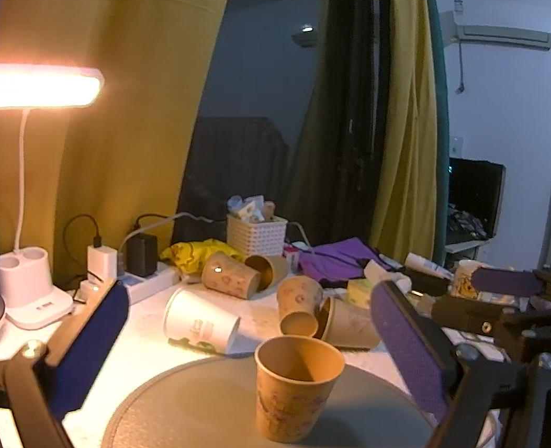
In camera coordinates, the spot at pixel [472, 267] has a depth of 58cm.
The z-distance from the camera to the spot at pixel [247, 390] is 31cm.
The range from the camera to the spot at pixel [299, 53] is 115cm.
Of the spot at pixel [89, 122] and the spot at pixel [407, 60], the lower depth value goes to the spot at pixel [89, 122].
